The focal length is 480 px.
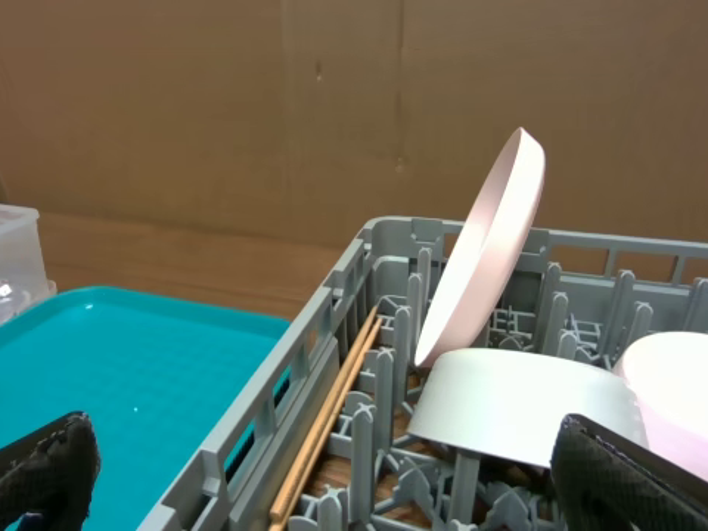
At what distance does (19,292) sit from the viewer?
0.485 m

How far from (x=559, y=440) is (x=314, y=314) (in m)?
0.226

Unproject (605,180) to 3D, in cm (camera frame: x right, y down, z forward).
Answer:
(27.3, -9.2, 53.6)

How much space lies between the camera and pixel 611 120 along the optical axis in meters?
0.512

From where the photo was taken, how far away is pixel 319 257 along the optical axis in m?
0.636

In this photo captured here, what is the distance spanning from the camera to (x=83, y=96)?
27.68 inches

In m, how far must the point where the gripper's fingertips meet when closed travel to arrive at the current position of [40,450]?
0.049

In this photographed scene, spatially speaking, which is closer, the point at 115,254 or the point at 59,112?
the point at 115,254

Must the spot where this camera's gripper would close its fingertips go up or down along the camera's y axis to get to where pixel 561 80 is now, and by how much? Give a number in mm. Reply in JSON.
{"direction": "up", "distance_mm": 227}

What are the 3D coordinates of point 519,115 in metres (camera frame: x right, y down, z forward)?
(0.181, -0.164, 0.535)

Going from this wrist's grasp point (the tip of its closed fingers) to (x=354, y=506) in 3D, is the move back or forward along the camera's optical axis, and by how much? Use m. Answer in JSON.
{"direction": "forward", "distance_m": 0.171}

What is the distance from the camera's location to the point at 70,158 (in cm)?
76.4

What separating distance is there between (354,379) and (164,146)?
49.8 cm

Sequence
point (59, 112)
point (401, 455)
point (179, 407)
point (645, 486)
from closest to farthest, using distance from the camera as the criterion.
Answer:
point (645, 486)
point (401, 455)
point (179, 407)
point (59, 112)

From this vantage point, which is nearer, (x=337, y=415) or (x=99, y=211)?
(x=337, y=415)

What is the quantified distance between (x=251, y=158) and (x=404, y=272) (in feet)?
0.989

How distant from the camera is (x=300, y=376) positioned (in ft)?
0.975

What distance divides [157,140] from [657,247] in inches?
25.08

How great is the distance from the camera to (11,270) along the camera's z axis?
1.537ft

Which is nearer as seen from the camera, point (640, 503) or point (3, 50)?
point (640, 503)

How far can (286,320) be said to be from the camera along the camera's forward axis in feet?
1.487

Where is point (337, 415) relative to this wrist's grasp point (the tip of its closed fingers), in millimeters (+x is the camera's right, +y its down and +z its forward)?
(-6, 73, 248)

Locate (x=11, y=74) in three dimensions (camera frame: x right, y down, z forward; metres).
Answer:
(-0.558, -0.311, 0.735)

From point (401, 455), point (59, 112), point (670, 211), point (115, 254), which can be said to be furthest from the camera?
point (59, 112)

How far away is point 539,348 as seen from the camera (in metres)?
0.426

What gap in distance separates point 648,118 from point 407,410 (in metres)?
0.394

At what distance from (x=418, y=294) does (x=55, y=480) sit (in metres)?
0.358
